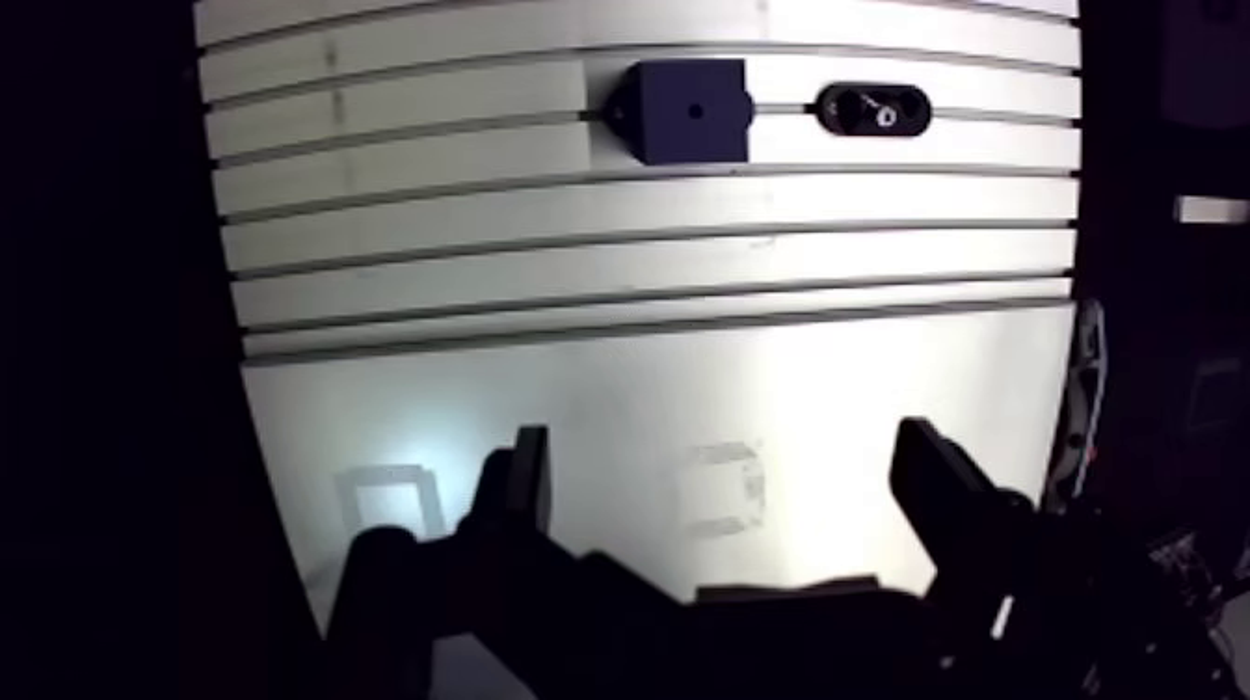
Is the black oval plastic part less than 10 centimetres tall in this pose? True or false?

True.

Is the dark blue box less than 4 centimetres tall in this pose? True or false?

False.

